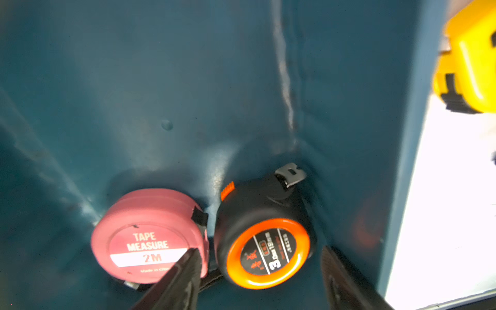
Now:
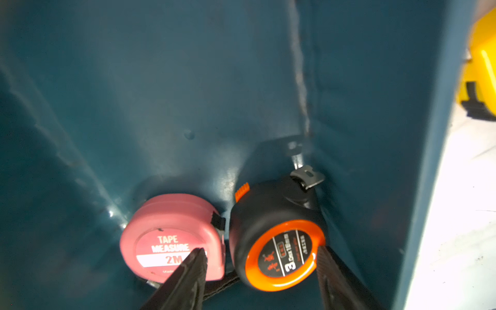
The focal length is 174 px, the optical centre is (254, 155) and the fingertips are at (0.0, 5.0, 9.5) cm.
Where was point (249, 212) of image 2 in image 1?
[233, 210]
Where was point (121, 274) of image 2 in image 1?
[93, 275]
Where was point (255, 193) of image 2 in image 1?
[239, 192]
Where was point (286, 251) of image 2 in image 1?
[269, 250]
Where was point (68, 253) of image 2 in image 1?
[31, 254]
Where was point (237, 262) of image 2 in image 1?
[220, 260]
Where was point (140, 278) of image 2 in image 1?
[116, 279]
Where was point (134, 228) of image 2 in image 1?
[107, 226]
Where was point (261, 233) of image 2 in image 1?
[243, 231]
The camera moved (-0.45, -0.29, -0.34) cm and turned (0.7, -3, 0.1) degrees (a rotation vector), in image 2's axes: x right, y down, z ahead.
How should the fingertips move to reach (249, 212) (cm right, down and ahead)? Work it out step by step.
Same point in image 1: (233, 210)
Lens distortion: small
Corrected for the turn = (233, 210) rotated by (-0.7, 3, -0.1) degrees = (242, 212)
Disparity in x = 242 - 249 = -7 px, too small to triangulate
Estimated depth ≈ 9.3 cm
Right of the camera ≈ -0.3 cm
Down from the camera ≈ 2.8 cm
Offset = (right, down, depth) - fingertips = (-0.3, 2.8, 9.3) - (0.0, 5.0, 9.5) = (-0.3, -2.2, -0.2) cm
Between the fingers? no
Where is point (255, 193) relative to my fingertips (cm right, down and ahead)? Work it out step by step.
Same point in image 1: (239, 192)
Lens distortion: small
Corrected for the turn = (239, 192) rotated by (-0.7, 3, -0.1) degrees = (248, 194)
Disparity in x = 248 - 255 = -7 px, too small to triangulate
Estimated depth ≈ 10.0 cm
Right of the camera = (x - centre x) · depth / focal length = (255 - 254) · 10.0 / 174 = 0.1 cm
Down from the camera = (y - centre y) · depth / focal length = (193 - 155) · 10.0 / 174 = 2.2 cm
Offset = (right, down, depth) - fingertips = (0.1, 2.2, 10.0) - (0.0, 5.0, 9.5) = (0.1, -2.8, 0.5) cm
Between the fingers? no
